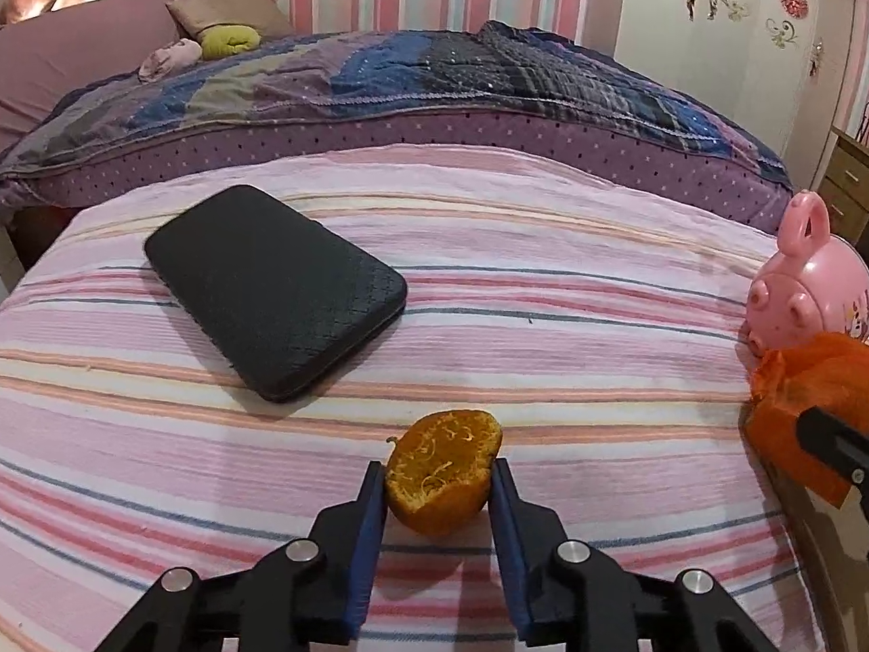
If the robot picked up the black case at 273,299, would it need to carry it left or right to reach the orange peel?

Right.

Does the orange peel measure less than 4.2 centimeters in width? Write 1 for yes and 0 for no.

1

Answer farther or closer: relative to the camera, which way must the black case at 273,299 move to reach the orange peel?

Closer.

